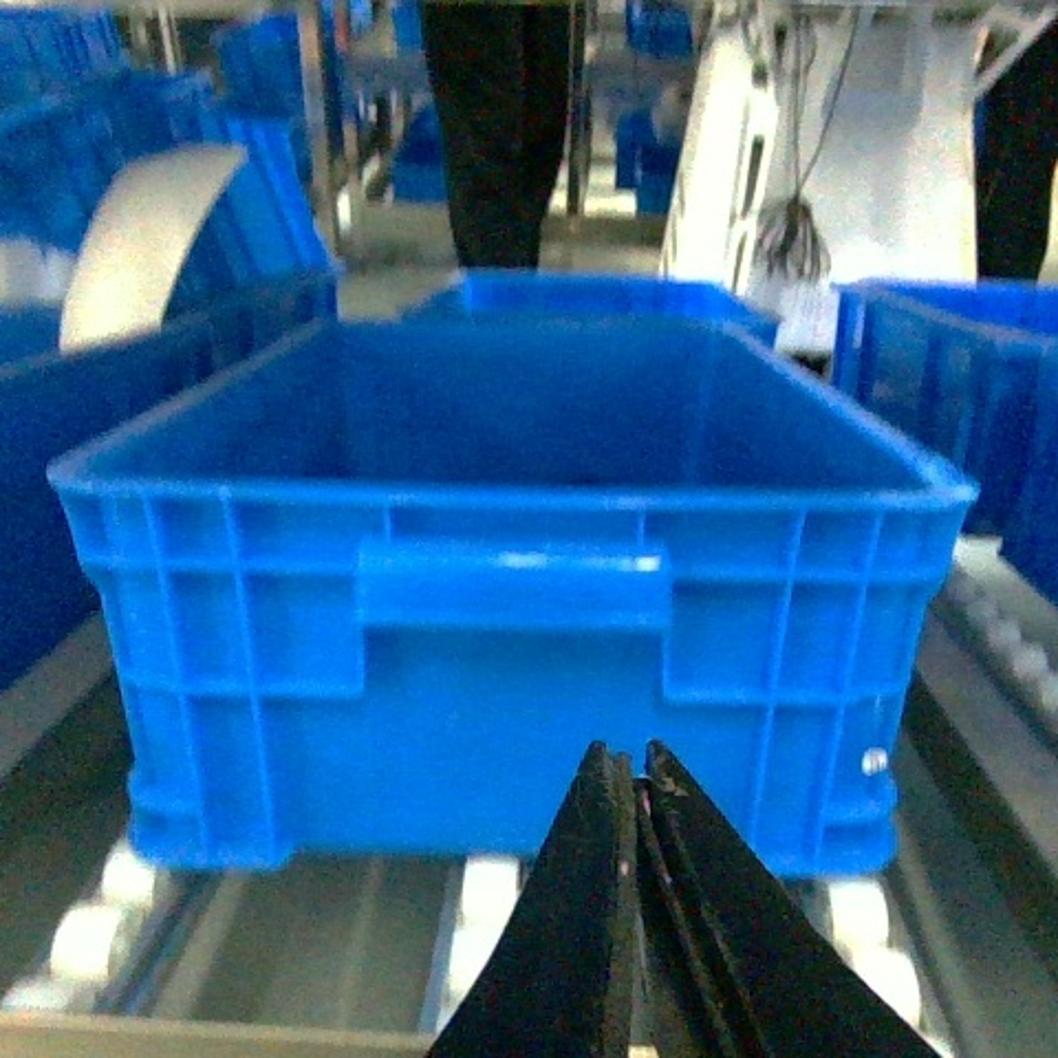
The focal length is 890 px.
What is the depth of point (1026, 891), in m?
0.353
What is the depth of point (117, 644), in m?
0.327
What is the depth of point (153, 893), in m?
0.355
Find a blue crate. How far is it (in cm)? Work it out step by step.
Pixel: (386, 600)
Edge pixels: (101, 590), (927, 599)
Size in the image = √((927 - 101)² + (599 - 590)²) = 826 px
Physical size ≈ 29.3 cm
Distance = focal length × physical size / size in the image = 890 × 29.3 / 826 = 31.6 cm
